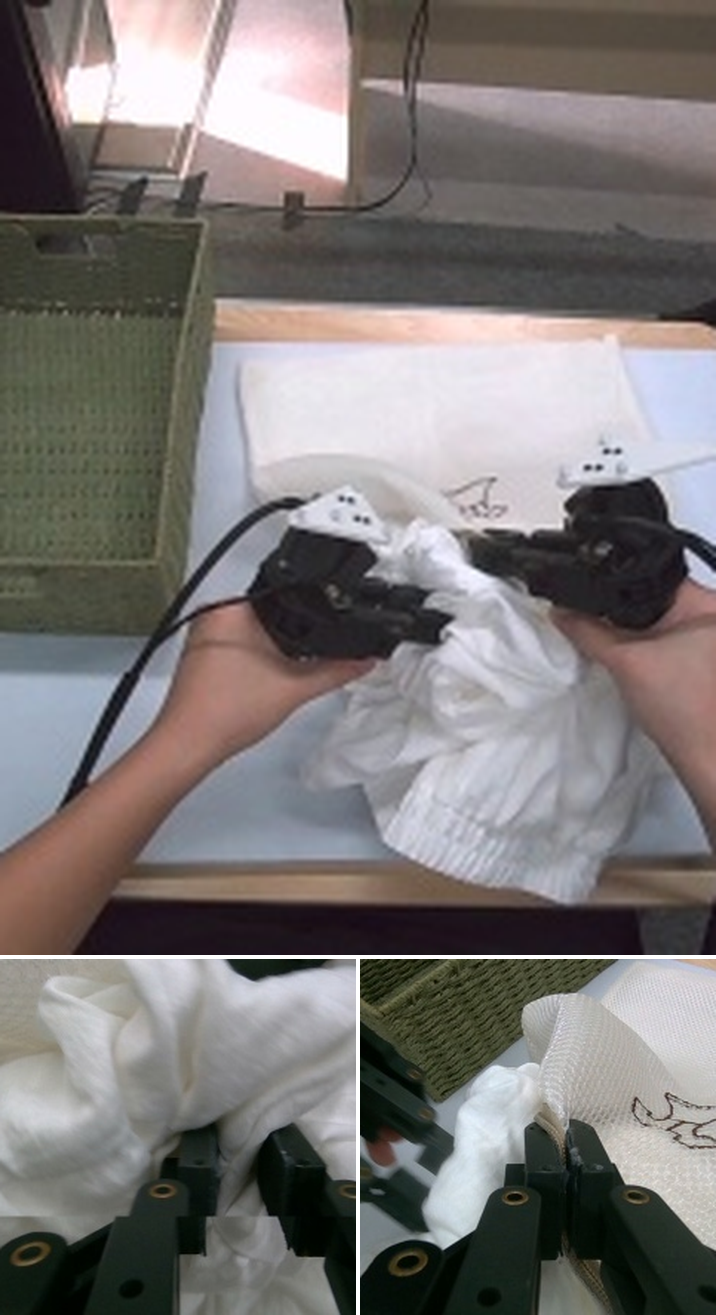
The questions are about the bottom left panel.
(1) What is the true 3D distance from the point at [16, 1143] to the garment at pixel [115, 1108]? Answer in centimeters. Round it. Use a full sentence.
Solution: Taking depth into account, the point at [16, 1143] and the garment at pixel [115, 1108] are 3 cm apart.
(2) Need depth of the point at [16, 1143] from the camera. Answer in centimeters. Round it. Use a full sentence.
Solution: The range from the camera to the point at [16, 1143] is 10 cm.
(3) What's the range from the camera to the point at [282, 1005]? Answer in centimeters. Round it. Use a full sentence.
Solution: The point at [282, 1005] lies at roughly 8 cm from the camera.
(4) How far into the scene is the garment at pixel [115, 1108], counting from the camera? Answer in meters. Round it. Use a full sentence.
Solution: The distance between the lens and the garment at pixel [115, 1108] is 0.09 m.
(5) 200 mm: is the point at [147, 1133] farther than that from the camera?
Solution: nope
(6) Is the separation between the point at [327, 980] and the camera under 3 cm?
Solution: nope
